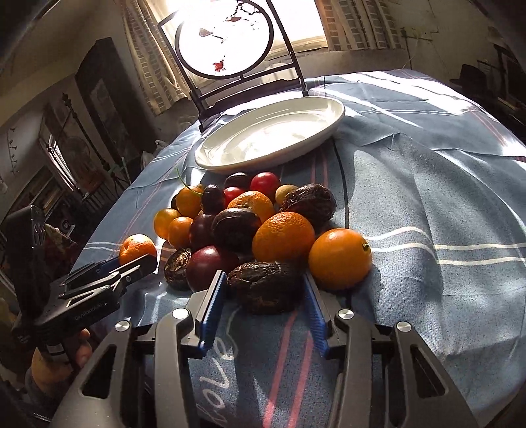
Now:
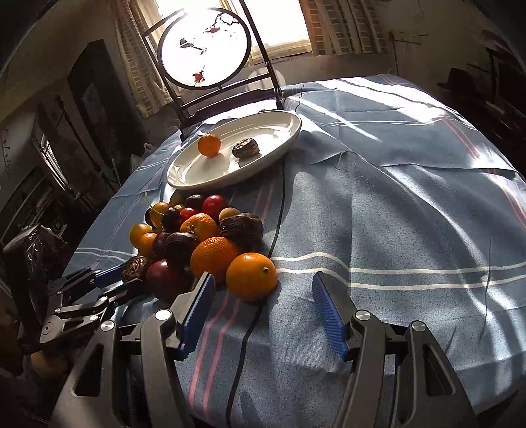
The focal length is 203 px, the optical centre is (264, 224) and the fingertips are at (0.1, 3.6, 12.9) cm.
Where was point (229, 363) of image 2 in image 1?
[328, 374]
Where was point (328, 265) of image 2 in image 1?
[422, 240]
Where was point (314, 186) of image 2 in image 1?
[378, 163]
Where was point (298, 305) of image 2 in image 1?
[407, 287]
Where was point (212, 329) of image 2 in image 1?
[295, 329]
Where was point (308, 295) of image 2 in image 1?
[414, 274]
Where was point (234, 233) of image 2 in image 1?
[308, 208]
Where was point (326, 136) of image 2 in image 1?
[370, 120]
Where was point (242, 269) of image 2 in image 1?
[334, 246]
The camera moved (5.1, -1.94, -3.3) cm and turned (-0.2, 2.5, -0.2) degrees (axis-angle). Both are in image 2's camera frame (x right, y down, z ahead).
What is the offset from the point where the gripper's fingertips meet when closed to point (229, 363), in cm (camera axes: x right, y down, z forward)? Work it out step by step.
In image 1: (328, 374)
Lens distortion: too large to triangulate
Depth ≈ 11.3 cm
Right of the camera ≈ -2.4 cm
Down from the camera ≈ 9.5 cm
Offset = (right, down, depth) - fingertips = (-2.4, 9.5, 11.3) - (0.1, 3.6, 12.9) = (-2.5, 5.9, -1.6) cm
Is that point where the fingertips would close? no
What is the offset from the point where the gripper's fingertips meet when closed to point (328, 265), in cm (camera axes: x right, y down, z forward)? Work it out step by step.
In image 1: (422, 240)
Lens distortion: too large to triangulate
Depth ≈ 13.8 cm
Right of the camera ≈ 4.6 cm
Down from the camera ≈ 3.0 cm
Offset = (right, down, depth) - fingertips = (4.6, 3.0, 13.8) - (0.1, 3.6, 12.9) = (4.5, -0.6, 0.9) cm
Is that point where the fingertips would close? maybe
